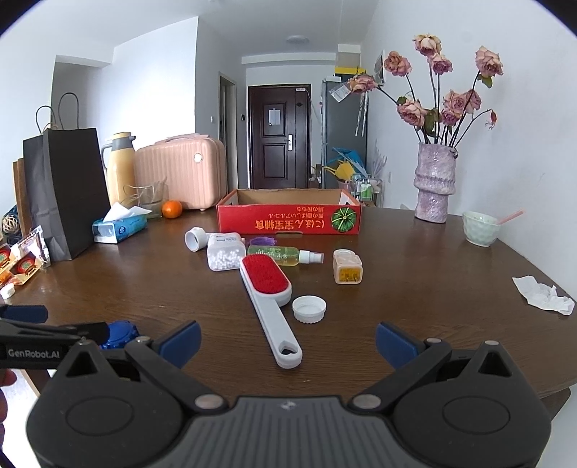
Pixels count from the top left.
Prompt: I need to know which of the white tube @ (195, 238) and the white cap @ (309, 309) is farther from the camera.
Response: The white tube.

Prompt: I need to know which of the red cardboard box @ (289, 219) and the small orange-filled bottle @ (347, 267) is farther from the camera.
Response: The red cardboard box.

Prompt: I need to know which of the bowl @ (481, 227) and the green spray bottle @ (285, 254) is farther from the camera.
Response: The bowl.

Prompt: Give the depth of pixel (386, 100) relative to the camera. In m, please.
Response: 1.946 m.

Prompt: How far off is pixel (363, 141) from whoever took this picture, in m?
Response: 2.995 m.

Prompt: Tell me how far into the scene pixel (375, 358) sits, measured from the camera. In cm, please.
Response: 26.0 cm.

